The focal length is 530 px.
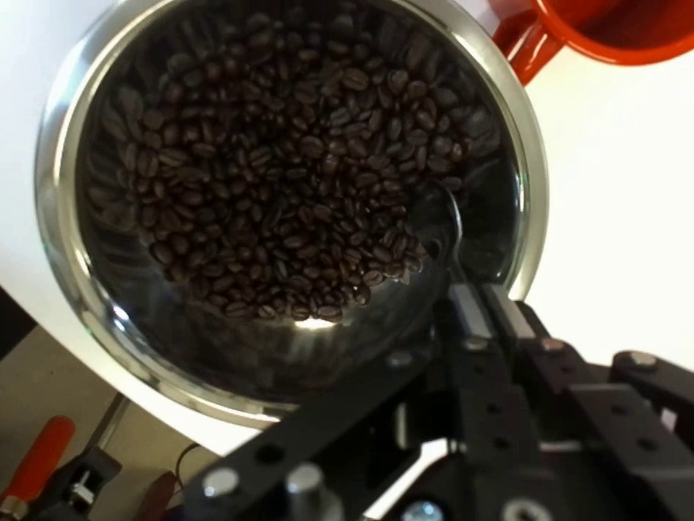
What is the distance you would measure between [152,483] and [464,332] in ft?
5.13

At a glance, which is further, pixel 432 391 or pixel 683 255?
pixel 683 255

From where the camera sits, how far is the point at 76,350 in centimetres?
33.2

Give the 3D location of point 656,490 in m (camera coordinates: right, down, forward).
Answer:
(0.045, 0.034, 0.075)

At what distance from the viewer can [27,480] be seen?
39.0 centimetres

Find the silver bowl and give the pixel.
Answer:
[50, 166]

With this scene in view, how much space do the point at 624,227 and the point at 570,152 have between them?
60 millimetres

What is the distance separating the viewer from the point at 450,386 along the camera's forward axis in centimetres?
11.4

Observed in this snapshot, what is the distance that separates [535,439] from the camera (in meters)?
0.09

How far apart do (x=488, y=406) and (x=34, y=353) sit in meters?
1.41

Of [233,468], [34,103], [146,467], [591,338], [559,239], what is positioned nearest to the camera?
[233,468]

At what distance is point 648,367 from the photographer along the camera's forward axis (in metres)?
0.12

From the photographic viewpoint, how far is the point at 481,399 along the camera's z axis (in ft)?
0.32

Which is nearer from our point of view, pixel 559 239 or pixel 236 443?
pixel 559 239

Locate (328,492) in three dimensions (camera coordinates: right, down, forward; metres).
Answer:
(-0.003, 0.038, 0.086)

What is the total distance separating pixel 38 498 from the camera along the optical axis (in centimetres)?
32.3

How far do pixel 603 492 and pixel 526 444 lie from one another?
14 millimetres

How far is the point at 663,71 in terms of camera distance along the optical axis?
0.27m

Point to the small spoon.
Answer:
[454, 217]
